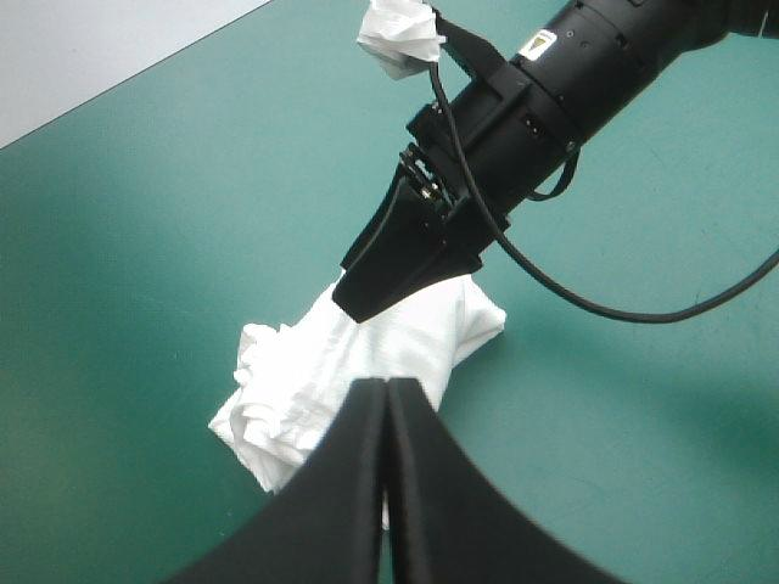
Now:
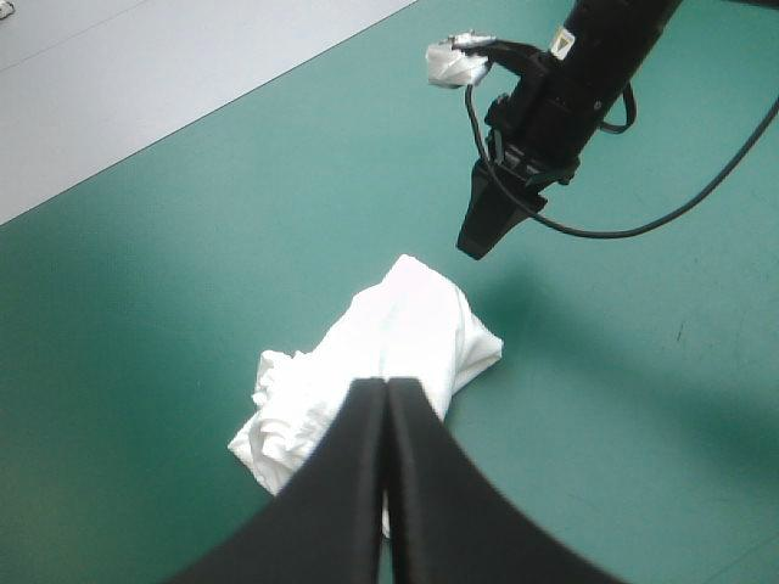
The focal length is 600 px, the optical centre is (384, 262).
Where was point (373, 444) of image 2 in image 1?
on the gripper
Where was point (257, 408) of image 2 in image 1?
[239, 385]
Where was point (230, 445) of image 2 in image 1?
[211, 424]
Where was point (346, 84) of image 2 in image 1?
[334, 18]
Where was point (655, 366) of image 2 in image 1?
[668, 341]
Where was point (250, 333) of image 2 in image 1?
[229, 302]
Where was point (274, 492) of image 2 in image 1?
[258, 477]
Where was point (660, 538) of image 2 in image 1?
[668, 524]
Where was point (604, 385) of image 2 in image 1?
[613, 360]
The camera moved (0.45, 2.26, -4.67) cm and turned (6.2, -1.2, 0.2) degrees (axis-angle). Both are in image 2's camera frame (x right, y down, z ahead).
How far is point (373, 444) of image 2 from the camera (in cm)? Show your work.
Match in image 1: it moves with the camera, so can't triangulate
Depth by eye ~ 9.0 cm
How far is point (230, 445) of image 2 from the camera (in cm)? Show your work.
Match in image 1: (211, 424)
Lens distortion: small
Corrected for the turn = (211, 424) rotated by (-6.2, 1.2, -0.2) degrees = (219, 495)
Disparity in y = 495 - 445 = 50 px
Pixels from centre = 495 - 262 = 233 px
Depth = (focal length * move down - pixels from centre * move ahead) / disparity = (600 * 2.26 - 233 * (-4.67)) / 50 = (1356 - (-1088.11)) / 50 = 2444.11 / 50 = 48.9 cm
